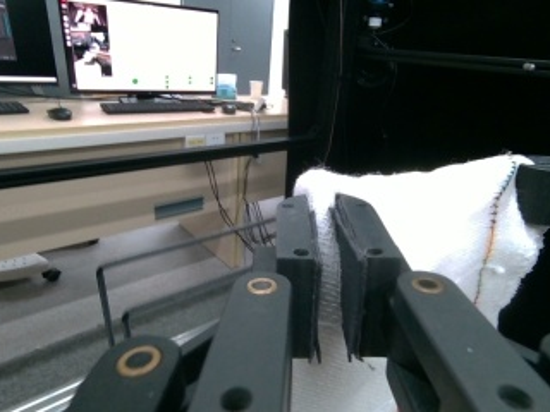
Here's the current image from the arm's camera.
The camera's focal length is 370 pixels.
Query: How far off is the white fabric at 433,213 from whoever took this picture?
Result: 124mm.
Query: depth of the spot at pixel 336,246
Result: 101mm.
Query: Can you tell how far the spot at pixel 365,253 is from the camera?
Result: 79mm.
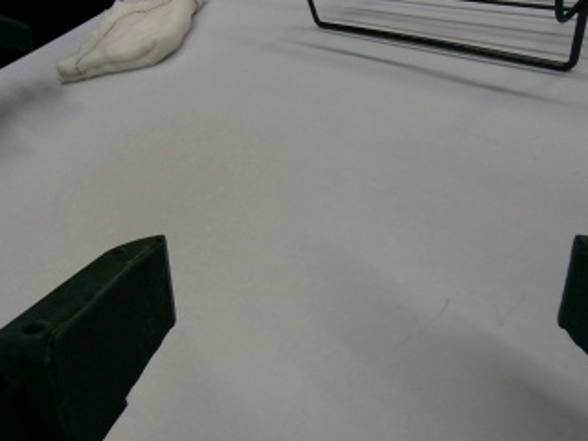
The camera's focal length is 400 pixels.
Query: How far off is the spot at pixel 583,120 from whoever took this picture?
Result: 169mm.
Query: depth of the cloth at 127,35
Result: 409mm.
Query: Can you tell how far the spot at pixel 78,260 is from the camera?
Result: 227mm.
